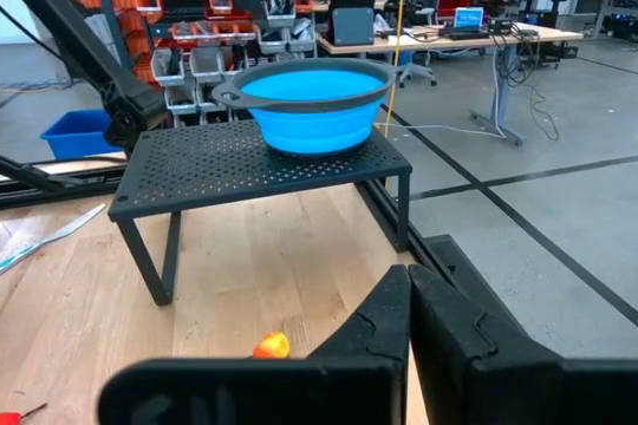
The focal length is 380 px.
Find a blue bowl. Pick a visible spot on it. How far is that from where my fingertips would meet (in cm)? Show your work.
Where the fingertips would meet: pixel (404, 279), depth ≈ 10.9 cm
Blue bowl: pixel (320, 113), depth ≈ 40.5 cm
Forward = object depth - fingertip depth = 40.5 - 10.9 = 29.6 cm
Right of the fingertips ≈ -6.1 cm
Down from the fingertips ≈ -12.6 cm
Straight-line distance = sqrt(forward^2 + right^2 + down^2) = sqrt(29.6^2 + (-6.1)^2 + (-12.6)^2) = 32.7 cm
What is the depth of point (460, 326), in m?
0.068
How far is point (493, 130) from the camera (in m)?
3.305
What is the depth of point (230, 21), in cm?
208.1
